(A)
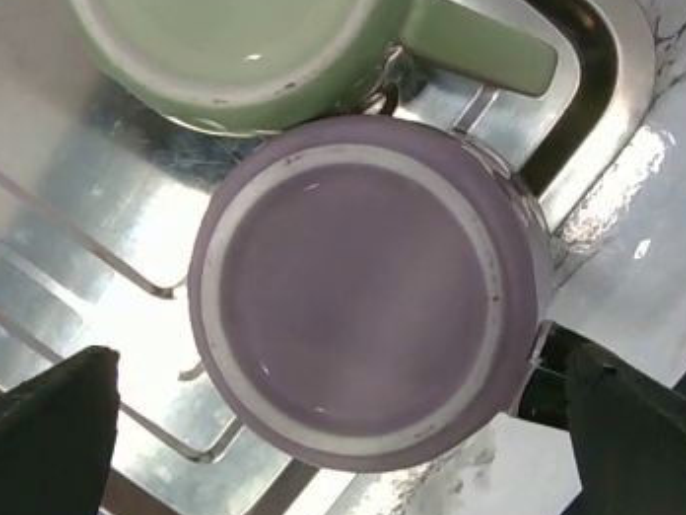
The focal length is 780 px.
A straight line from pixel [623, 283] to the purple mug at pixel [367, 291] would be 124 mm long.
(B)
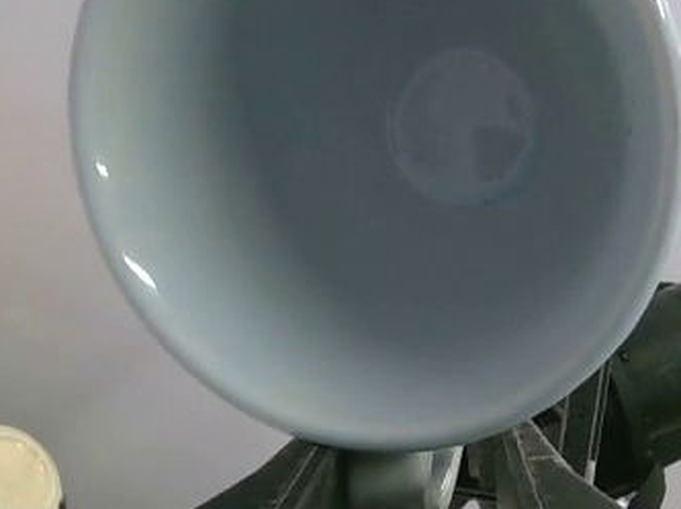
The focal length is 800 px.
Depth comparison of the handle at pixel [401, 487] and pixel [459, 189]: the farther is pixel [459, 189].
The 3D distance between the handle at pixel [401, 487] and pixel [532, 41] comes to 78 mm.
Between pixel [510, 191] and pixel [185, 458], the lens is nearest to pixel [510, 191].
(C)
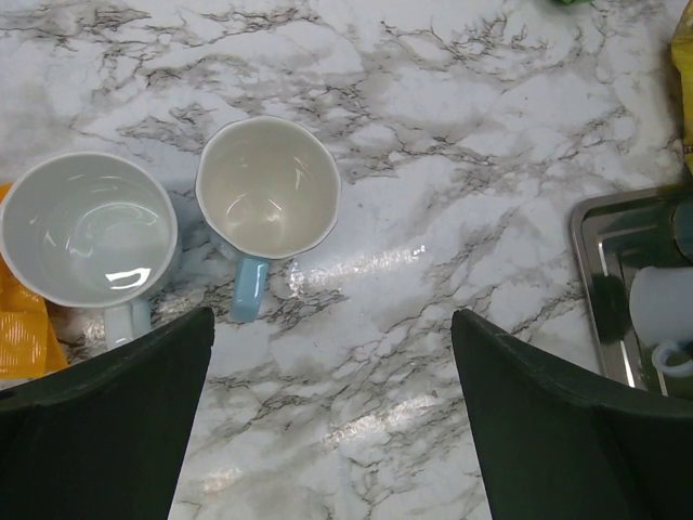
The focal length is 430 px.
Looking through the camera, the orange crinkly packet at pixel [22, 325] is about 254 mm away.
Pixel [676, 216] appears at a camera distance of 490 mm.
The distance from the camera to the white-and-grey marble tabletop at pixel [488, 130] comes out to 427 mm.
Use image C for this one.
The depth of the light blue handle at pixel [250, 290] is 241 mm.
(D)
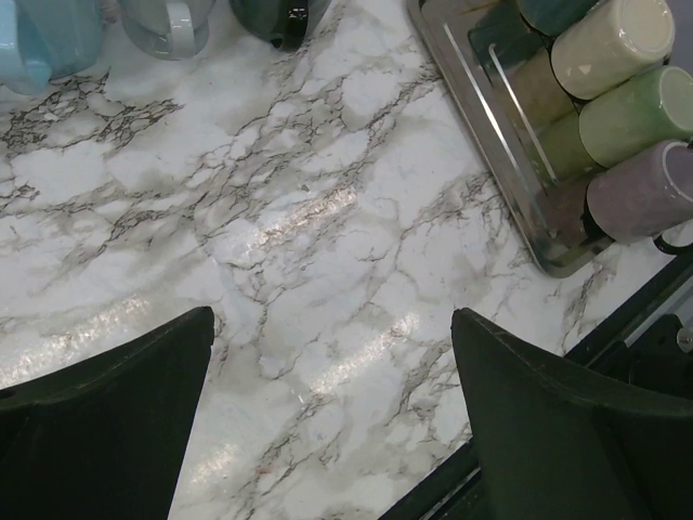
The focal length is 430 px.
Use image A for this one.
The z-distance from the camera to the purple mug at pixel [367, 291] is 173 mm.
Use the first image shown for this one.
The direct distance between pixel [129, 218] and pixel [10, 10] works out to 79 mm.
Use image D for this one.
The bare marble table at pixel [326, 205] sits 374 mm from the camera.
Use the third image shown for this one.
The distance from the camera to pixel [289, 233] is 333 mm.
